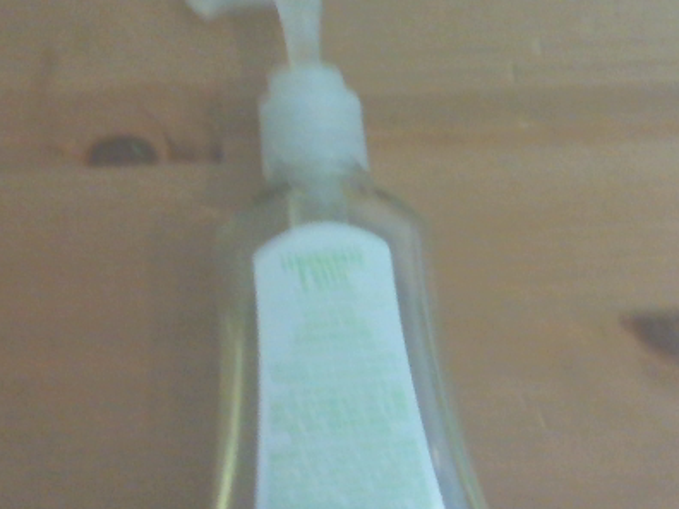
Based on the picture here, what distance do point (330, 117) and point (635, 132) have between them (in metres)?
0.085

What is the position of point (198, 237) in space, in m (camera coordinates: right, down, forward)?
(-0.038, -0.005, 0.279)

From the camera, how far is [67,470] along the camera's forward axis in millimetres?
269

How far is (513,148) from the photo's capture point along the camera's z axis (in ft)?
0.924

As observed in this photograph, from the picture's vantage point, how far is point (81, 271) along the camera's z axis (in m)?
0.278

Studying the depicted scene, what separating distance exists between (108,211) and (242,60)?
0.179 feet

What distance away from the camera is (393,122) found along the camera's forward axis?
284 mm

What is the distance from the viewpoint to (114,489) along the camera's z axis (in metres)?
0.268

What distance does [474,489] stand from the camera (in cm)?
26.3

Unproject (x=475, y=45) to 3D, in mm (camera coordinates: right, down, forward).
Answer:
(38, -59, 288)

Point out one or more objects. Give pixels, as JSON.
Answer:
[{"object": "sanitizer", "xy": [336, 453]}]

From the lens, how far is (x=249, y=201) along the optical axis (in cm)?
28.0

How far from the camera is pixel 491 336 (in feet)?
0.893

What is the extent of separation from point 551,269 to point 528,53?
0.062 meters

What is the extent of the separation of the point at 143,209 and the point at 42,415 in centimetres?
5.9
